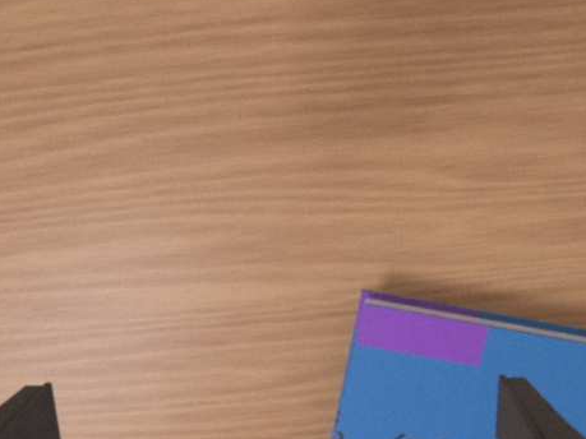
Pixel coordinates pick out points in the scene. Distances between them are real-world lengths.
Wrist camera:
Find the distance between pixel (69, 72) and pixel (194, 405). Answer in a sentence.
That's roughly 103 mm.

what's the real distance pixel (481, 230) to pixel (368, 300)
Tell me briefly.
Approximately 37 mm.

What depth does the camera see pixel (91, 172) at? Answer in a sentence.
It's 153 mm away.

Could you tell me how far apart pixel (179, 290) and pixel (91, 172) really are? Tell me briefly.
About 41 mm.

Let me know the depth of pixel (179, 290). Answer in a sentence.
It's roughly 159 mm from the lens.

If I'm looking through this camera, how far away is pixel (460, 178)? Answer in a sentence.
The depth is 144 mm.

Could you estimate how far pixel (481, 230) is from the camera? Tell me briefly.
147 mm, roughly.

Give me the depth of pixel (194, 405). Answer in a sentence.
It's about 168 mm away.

